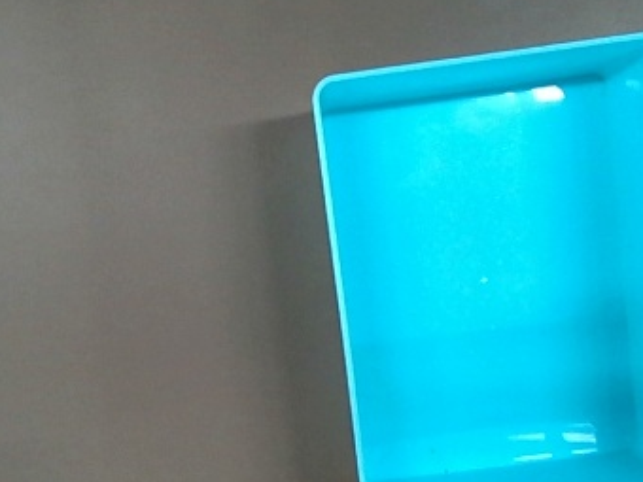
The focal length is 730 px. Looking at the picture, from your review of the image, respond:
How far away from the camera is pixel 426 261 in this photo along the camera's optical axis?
1.912 ft

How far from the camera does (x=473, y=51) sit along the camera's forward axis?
0.58 m

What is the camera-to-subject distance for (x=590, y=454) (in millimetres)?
604

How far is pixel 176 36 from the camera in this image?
0.56 meters

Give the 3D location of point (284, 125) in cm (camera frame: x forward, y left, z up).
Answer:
(56.8, 2.9, 8.9)

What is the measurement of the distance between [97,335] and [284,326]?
0.15 m

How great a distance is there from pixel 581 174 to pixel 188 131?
30.5 centimetres

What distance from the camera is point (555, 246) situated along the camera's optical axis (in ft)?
1.94

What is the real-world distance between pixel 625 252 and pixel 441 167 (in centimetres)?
15.6

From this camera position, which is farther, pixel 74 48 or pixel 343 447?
pixel 343 447

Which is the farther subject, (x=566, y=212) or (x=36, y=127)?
(x=566, y=212)

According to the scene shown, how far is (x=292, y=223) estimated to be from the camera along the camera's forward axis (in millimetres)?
573

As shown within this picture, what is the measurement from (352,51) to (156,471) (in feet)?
1.20

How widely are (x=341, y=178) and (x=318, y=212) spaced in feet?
0.10

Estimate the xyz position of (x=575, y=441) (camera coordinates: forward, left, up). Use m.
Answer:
(0.602, -0.200, -0.159)

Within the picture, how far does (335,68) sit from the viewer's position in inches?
22.38

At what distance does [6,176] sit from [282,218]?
220 mm

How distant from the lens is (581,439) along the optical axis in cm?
60.3

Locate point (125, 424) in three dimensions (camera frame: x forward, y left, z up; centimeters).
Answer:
(57.2, 15.7, -14.7)

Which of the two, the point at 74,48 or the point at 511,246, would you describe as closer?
the point at 74,48

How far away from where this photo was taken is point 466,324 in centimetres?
58.9
